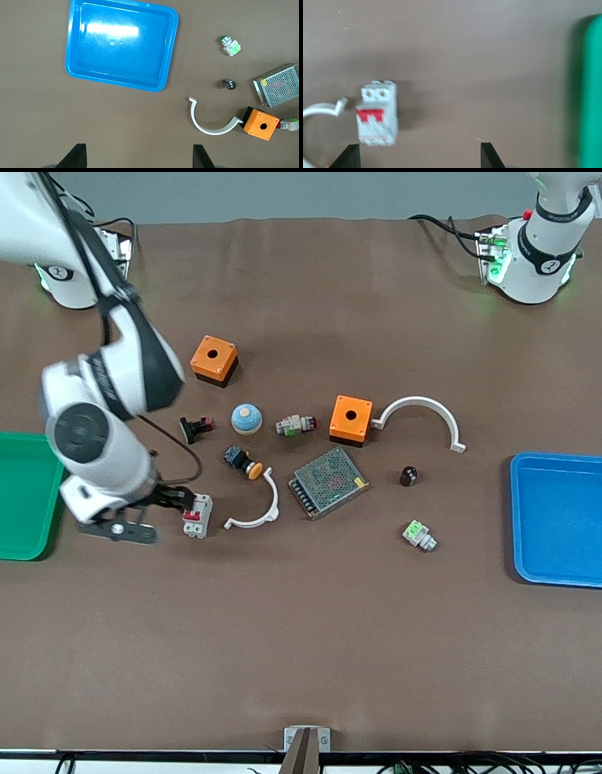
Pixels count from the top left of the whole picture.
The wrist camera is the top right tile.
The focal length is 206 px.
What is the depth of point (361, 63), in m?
0.297
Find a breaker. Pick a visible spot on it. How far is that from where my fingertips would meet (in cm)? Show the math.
Where the fingertips would meet: pixel (420, 146), depth ≈ 16.4 cm
Breaker: pixel (377, 114), depth ≈ 24.3 cm
Forward = object depth − fingertip depth = 24.3 − 16.4 = 7.9 cm
Right of the fingertips ≈ -5.6 cm
Down from the fingertips ≈ -1.0 cm
Distance = √(forward² + right² + down²) = √(7.9² + (-5.6)² + (-1.0)²) = 9.7 cm
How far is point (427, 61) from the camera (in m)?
0.299
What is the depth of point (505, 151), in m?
0.329
